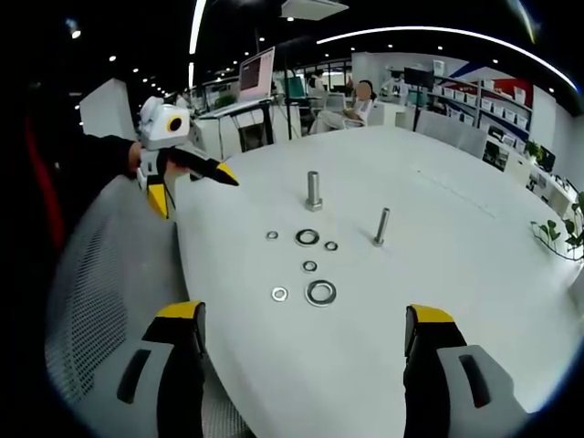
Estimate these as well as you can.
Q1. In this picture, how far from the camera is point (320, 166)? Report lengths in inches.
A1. 19.0 inches

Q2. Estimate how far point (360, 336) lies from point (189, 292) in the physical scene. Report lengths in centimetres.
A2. 21.6 centimetres

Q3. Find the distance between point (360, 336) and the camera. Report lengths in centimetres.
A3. 16.4 centimetres

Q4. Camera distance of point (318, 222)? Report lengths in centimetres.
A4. 30.8 centimetres

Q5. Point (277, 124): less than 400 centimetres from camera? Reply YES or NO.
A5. YES

